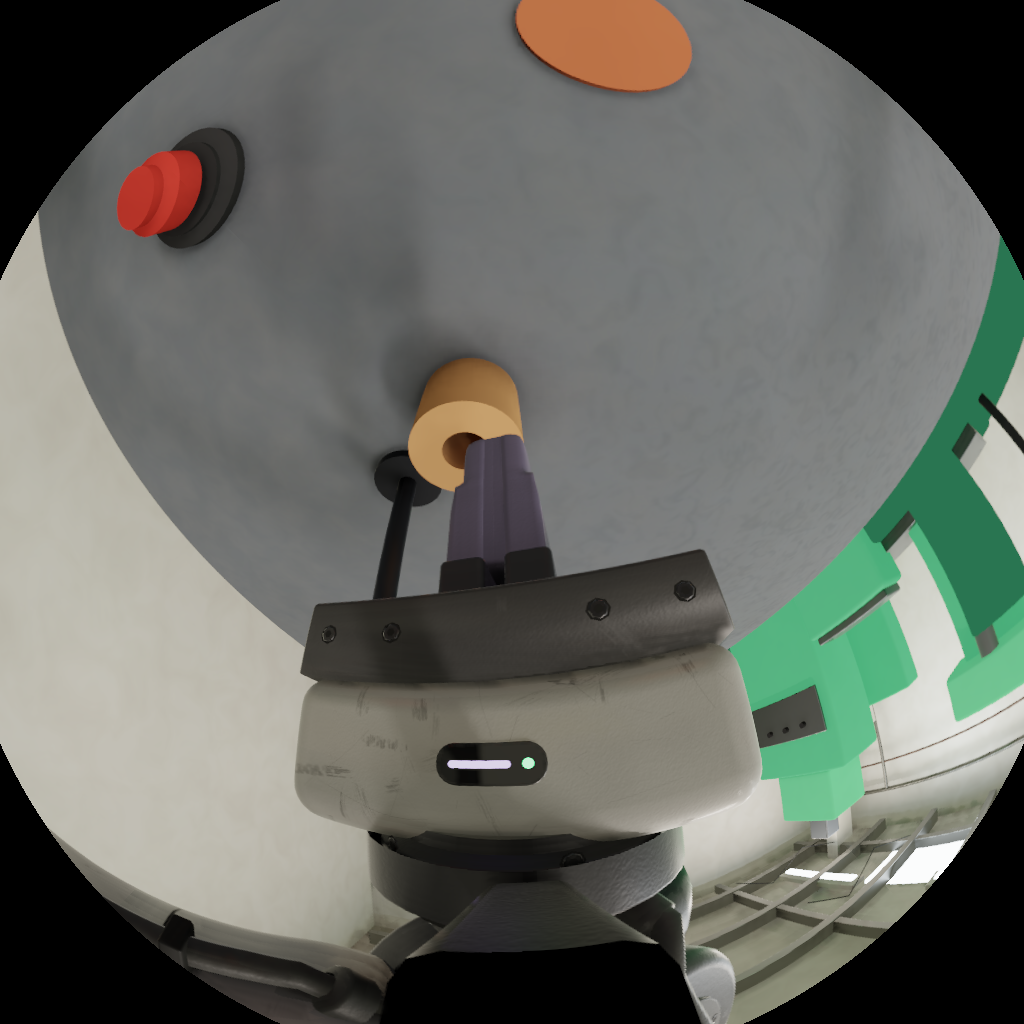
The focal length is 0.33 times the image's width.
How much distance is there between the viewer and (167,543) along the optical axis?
1.370m

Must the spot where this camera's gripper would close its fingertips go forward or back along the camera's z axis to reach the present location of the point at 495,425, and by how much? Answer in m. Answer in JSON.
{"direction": "forward", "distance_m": 0.051}

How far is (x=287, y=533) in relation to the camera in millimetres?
334

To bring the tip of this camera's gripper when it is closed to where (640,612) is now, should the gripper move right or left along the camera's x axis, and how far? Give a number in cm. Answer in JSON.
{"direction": "right", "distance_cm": 2.7}

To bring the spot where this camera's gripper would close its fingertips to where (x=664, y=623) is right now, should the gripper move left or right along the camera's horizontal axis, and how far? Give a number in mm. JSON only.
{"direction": "right", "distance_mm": 31}

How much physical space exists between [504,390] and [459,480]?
62 millimetres

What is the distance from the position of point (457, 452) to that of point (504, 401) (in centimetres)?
4.8

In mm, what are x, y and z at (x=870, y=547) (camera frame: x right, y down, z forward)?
(2507, 248, 1401)

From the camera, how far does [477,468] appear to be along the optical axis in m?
0.106

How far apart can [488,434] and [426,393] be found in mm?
51

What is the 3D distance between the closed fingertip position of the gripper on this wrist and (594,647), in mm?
85

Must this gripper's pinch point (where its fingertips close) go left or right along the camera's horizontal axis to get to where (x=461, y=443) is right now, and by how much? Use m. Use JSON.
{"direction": "left", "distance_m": 0.031}

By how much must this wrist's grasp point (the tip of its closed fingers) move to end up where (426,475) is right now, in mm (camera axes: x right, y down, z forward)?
(-50, -8, 75)

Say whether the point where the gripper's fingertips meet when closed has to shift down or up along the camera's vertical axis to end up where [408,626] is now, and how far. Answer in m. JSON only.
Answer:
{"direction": "down", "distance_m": 0.039}

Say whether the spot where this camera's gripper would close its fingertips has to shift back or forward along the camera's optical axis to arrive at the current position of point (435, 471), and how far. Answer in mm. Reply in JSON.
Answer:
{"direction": "forward", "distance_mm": 73}

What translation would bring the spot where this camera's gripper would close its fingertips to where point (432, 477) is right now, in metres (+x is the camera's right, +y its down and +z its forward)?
(-0.047, -0.007, 0.077)

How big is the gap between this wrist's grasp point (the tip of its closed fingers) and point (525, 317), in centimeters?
12.3

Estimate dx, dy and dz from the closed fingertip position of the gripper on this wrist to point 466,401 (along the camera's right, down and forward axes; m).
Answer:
(-0.021, -0.043, 0.038)

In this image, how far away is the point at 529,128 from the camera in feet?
0.315

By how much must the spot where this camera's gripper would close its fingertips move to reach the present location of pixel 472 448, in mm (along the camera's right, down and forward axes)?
(-11, -7, -17)
